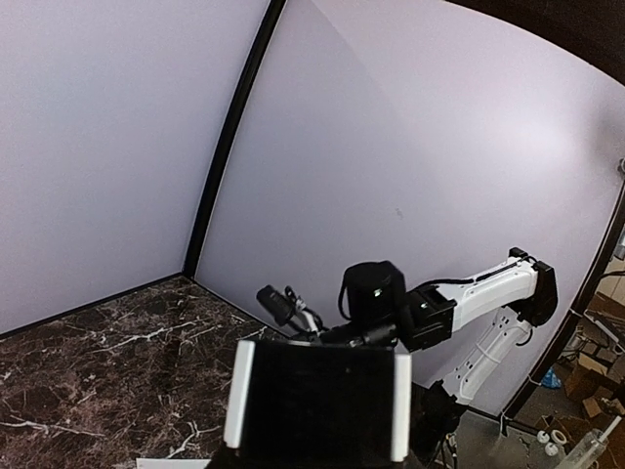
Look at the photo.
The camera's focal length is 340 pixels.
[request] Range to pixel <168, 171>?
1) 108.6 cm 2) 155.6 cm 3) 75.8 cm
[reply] 3
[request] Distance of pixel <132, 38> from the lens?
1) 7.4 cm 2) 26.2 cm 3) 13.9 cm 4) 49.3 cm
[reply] 4
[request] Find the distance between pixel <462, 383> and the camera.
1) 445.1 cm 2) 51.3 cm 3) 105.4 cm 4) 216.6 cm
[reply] 2
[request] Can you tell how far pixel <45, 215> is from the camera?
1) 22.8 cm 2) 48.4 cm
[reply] 2
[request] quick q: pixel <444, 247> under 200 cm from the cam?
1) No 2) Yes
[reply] 2
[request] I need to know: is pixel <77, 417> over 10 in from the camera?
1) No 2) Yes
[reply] 2
